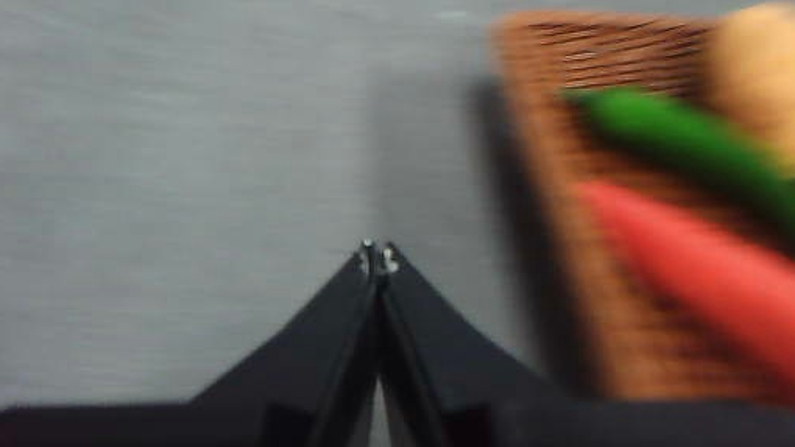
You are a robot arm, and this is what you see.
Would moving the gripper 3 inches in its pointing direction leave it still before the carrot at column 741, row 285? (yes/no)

Yes

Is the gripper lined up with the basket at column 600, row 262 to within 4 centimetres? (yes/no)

No

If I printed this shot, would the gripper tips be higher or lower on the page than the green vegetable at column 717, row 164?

In the shot, the gripper tips appear lower than the green vegetable at column 717, row 164.

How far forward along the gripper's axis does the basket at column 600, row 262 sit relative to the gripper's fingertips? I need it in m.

It's 0.084 metres.

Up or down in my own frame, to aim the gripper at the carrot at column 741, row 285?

To aim directly at the carrot at column 741, row 285, the end effector must shift, in its own frame, down.

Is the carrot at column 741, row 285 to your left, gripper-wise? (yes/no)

No

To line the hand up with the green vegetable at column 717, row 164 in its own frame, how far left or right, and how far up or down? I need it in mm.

It's 161 millimetres to the right and 64 millimetres down in the gripper's frame.

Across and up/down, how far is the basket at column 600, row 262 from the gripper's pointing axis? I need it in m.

The in-plane displacement from the gripper axis to the basket at column 600, row 262 amounts to 0.072 metres to the right and 0.050 metres down.

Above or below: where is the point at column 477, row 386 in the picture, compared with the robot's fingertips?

In the picture, the point at column 477, row 386 is below the robot's fingertips.

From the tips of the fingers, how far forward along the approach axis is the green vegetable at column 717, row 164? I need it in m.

Looks like 0.194 metres.

